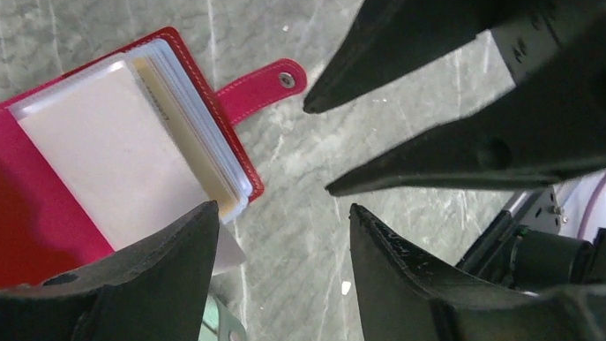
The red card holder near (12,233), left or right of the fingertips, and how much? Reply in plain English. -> The lateral shift required before the jaws line up with the red card holder is 0.108 m left.
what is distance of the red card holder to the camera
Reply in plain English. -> The distance between the lens and the red card holder is 0.150 m.
